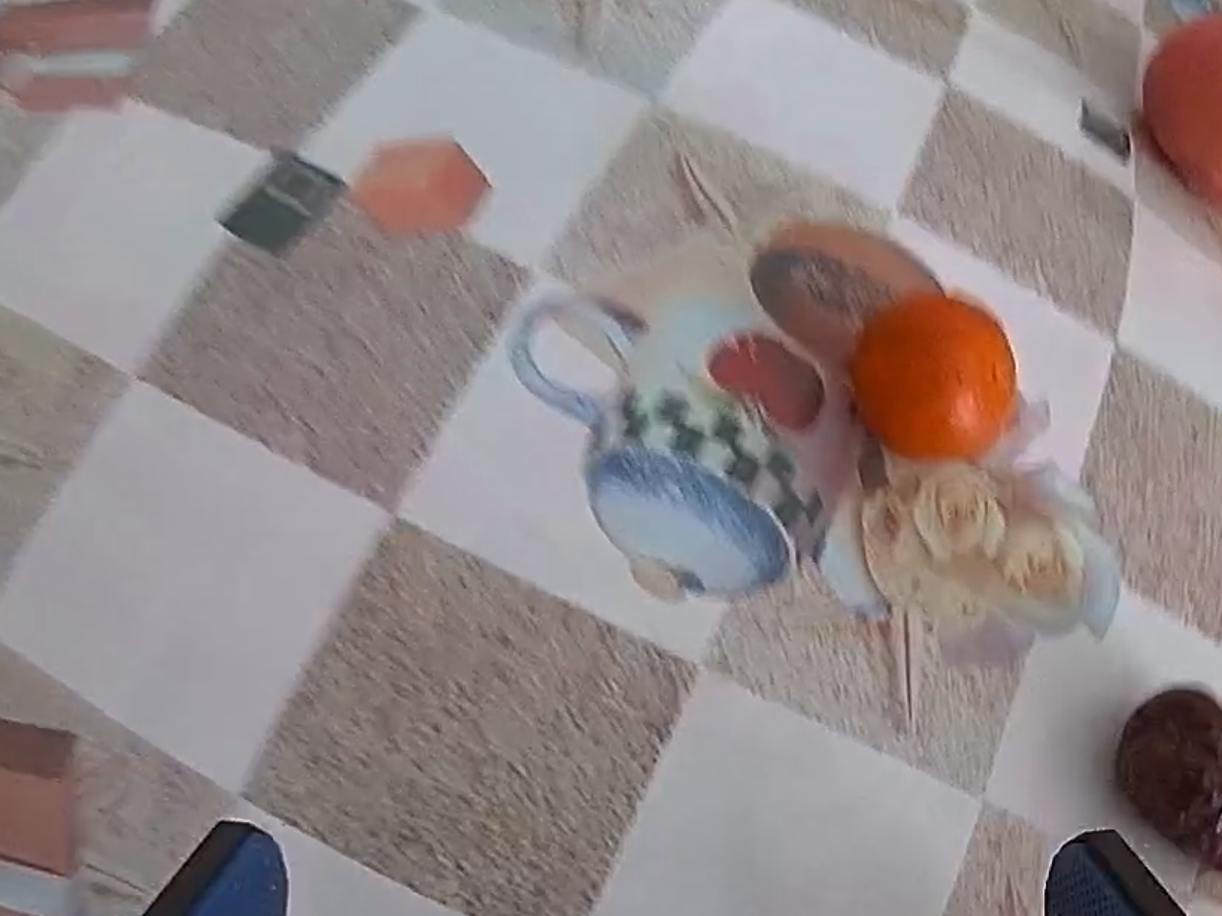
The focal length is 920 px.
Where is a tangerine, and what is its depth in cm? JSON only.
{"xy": [937, 363], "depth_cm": 17.1}
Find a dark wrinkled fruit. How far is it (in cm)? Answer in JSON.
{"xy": [1185, 760], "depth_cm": 16.1}
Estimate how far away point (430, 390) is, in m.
0.180
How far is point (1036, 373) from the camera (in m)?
0.208
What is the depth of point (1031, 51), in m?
0.256
